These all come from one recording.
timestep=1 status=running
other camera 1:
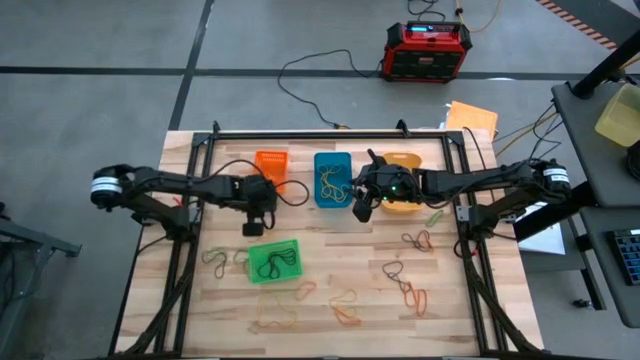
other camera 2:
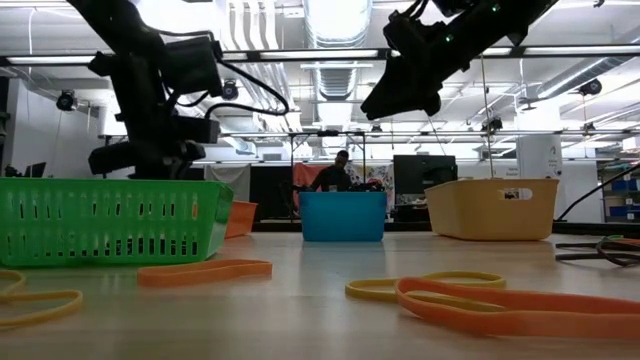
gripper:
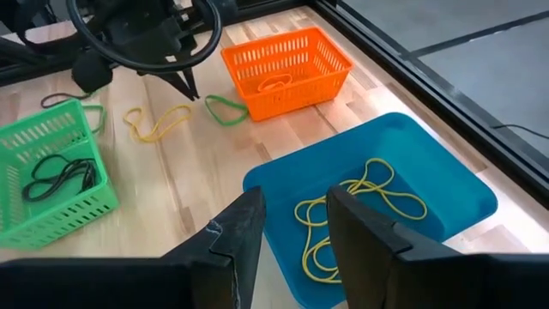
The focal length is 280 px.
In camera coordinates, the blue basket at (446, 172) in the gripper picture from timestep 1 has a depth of 259 mm.
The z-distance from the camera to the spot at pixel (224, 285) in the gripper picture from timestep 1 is 48 mm.
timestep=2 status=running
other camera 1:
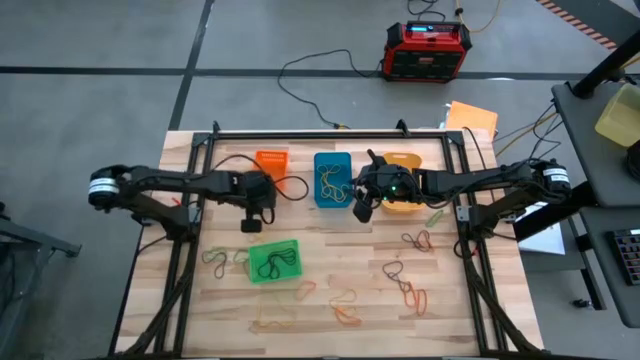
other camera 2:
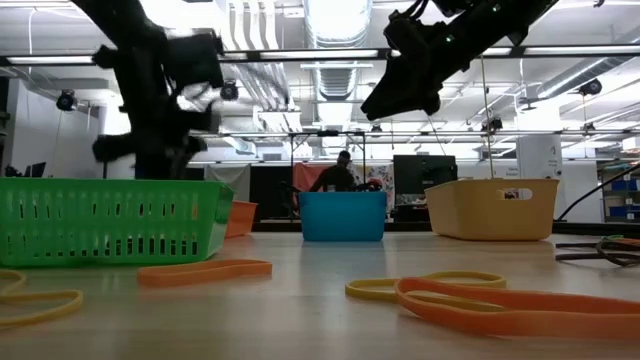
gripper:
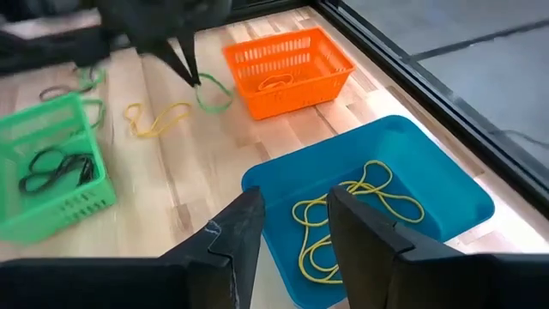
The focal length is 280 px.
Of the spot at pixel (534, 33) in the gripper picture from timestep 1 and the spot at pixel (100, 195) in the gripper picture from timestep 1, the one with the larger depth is the spot at pixel (534, 33) in the gripper picture from timestep 1.
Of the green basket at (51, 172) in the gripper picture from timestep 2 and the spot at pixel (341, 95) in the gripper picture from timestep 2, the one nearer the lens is the green basket at (51, 172) in the gripper picture from timestep 2.
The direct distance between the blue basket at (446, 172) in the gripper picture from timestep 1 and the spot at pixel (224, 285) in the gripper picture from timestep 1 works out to 271 mm.
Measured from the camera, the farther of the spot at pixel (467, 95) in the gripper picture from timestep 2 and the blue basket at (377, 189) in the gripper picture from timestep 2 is the spot at pixel (467, 95) in the gripper picture from timestep 2.
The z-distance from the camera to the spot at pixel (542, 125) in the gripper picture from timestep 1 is 1429 mm.
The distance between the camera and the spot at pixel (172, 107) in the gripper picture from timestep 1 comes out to 405 mm.
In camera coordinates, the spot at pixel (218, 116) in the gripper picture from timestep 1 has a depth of 389 mm.
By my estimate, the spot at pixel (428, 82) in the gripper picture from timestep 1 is 384 mm from the camera.
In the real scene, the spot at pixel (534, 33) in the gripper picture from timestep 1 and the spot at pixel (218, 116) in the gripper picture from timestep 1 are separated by 2566 mm, point to point.
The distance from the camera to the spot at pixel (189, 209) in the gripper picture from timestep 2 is 301 mm.
